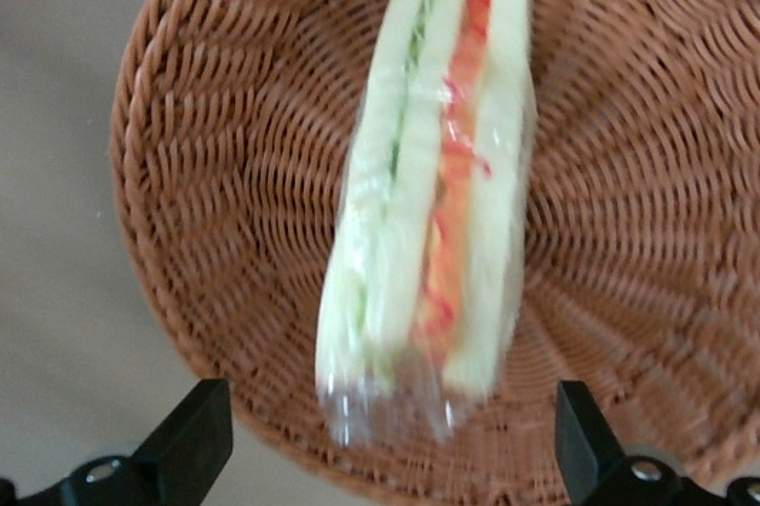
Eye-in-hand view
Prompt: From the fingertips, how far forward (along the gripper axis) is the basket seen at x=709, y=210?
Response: 76 mm

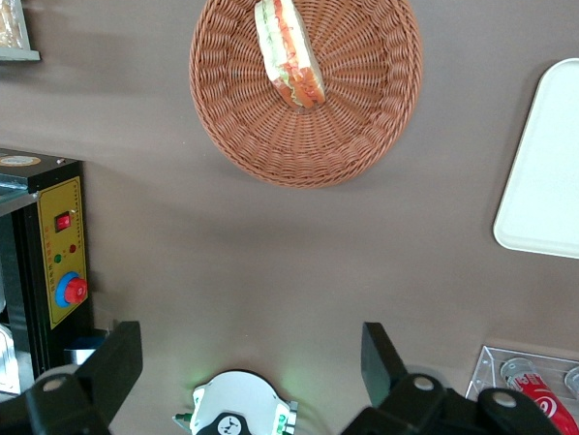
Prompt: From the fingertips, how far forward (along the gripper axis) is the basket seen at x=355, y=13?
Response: 358 mm

